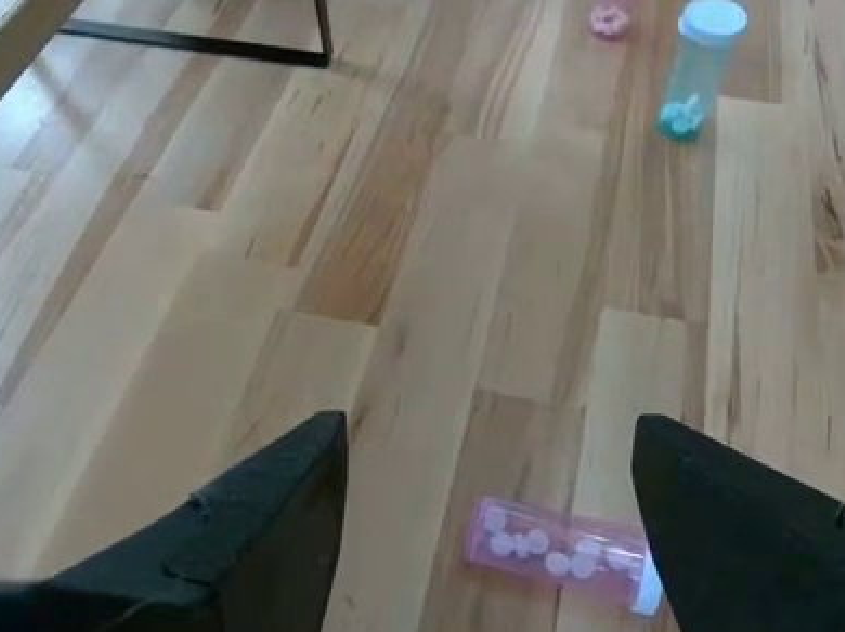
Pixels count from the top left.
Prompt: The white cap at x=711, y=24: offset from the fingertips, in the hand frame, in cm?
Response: right 10.5 centimetres, up 7.5 centimetres and forward 22.8 centimetres

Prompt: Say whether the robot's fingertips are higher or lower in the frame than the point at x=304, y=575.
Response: higher

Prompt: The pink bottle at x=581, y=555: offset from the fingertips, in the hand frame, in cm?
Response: right 3.7 centimetres, down 9.9 centimetres and forward 10.0 centimetres

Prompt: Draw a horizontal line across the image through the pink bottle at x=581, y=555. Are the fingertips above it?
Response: yes

